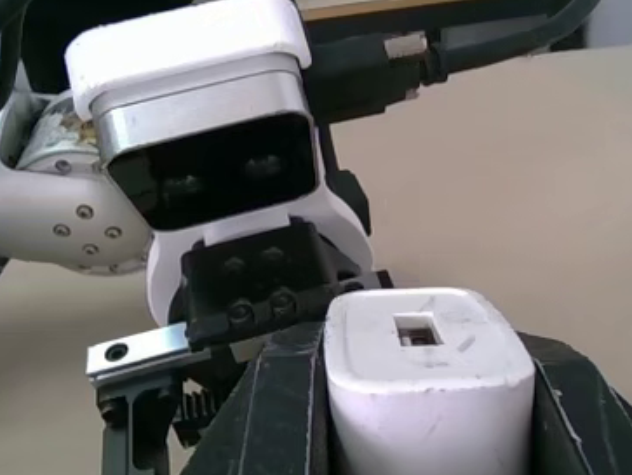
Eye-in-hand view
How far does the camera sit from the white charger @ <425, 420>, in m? I'd estimate 0.067 m.
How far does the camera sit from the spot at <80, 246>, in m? I'd estimate 0.264 m.
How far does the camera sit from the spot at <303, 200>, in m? I'd estimate 0.181 m.
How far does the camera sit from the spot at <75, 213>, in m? I'd estimate 0.255 m.
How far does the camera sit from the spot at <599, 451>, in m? I'd estimate 0.061 m.
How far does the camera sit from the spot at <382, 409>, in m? I'd estimate 0.068 m.
